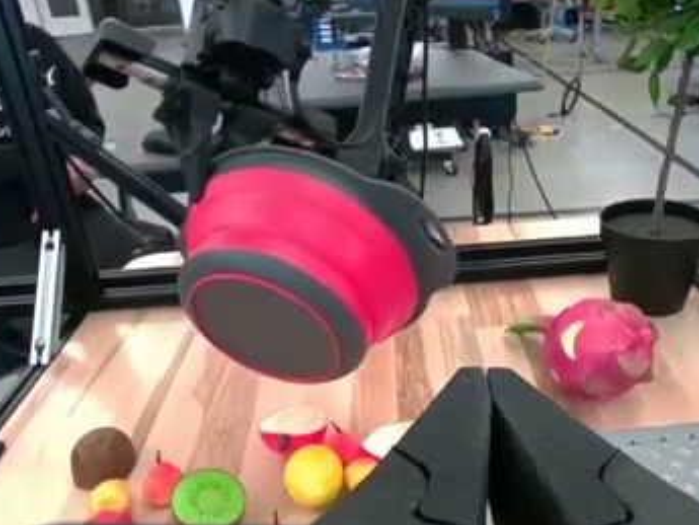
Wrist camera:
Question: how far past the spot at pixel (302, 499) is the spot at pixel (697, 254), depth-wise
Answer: 0.17 m

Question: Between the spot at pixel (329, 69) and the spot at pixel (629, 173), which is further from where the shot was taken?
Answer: the spot at pixel (629, 173)

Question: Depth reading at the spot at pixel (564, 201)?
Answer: 3.18 m

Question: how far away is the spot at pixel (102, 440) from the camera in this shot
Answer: 0.55 m

